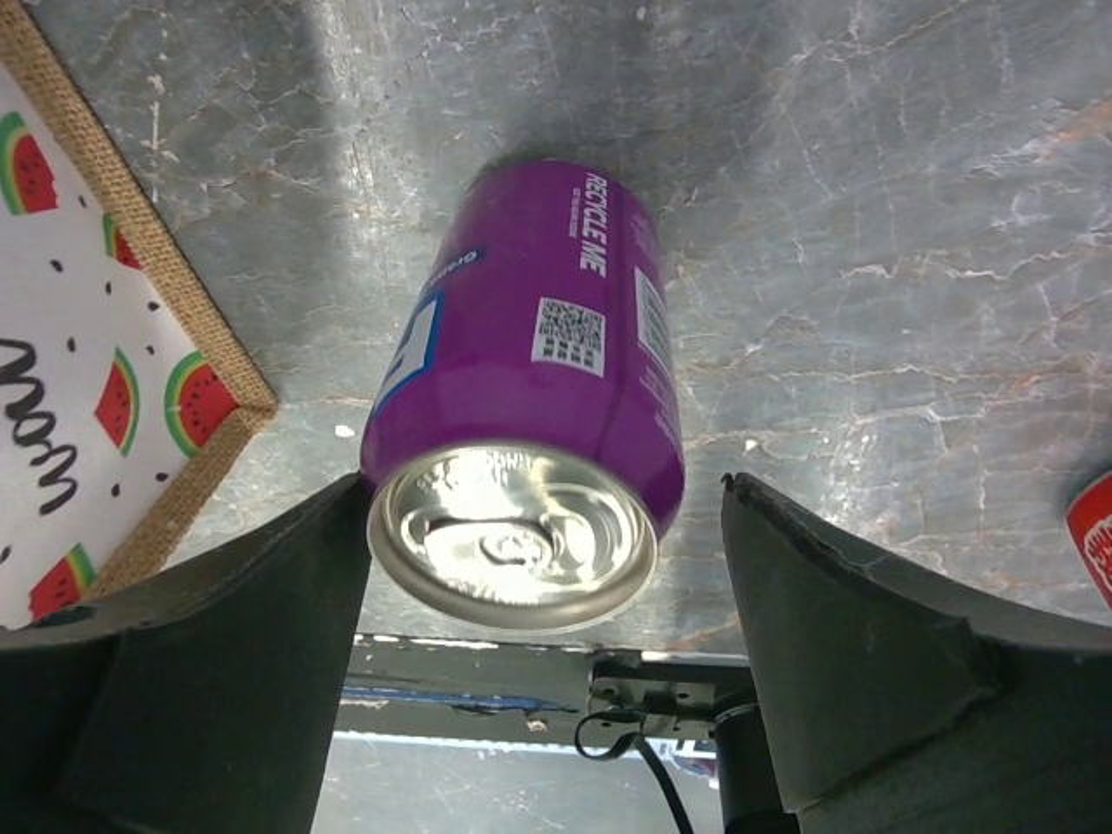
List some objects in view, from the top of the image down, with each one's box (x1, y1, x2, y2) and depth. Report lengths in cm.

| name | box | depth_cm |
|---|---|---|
| watermelon print placemat | [0, 0, 275, 627] | 19.8 |
| purple soda can | [361, 160, 685, 632] | 10.9 |
| red can | [1067, 473, 1112, 606] | 24.8 |

